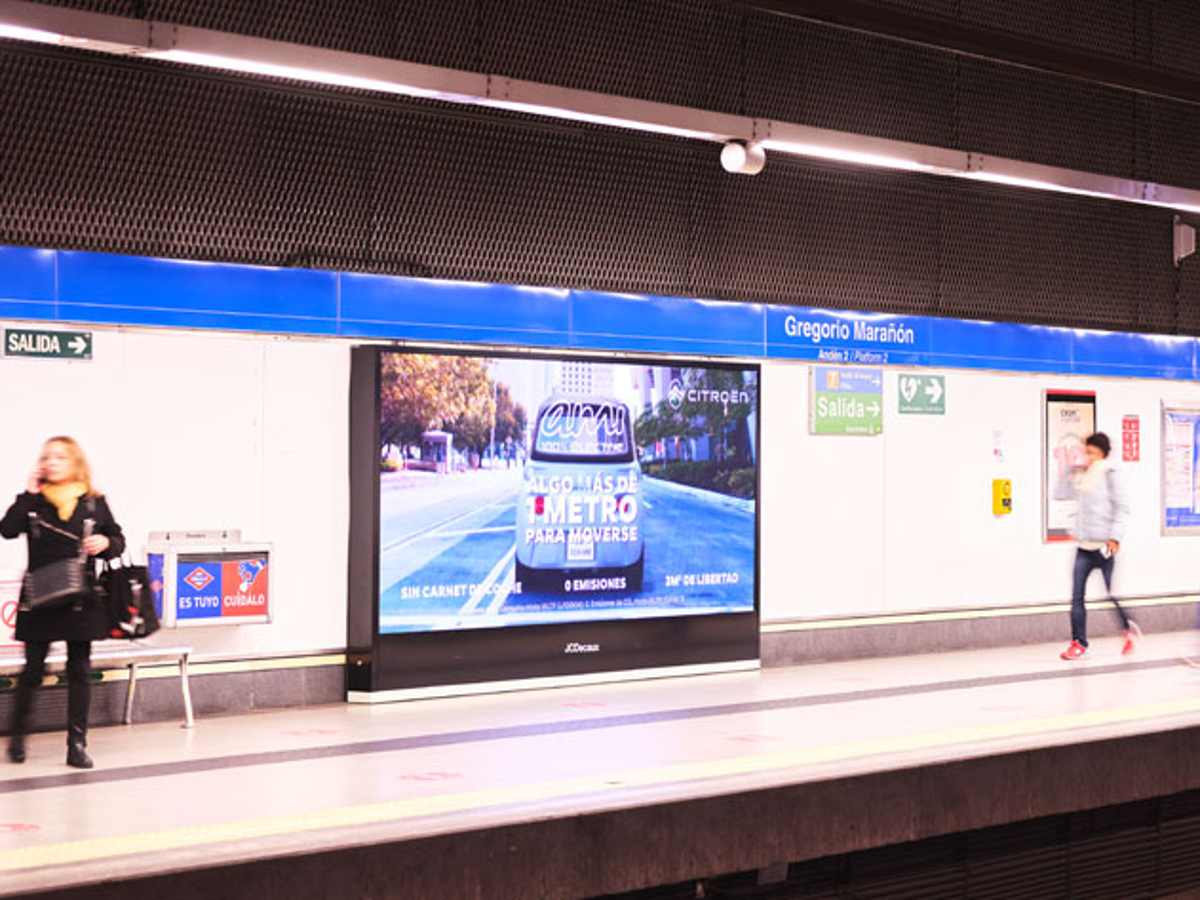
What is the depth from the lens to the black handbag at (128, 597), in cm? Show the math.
Edges: (128, 564), (128, 639)
Physical size across the line of sight: about 33.6 cm
Size in pixels = 639 - 564 = 75 px
Focal length: about 1610 px
Depth = focal length * physical size / size in pixels = 1610 * 33.6 / 75 = 721.3 cm
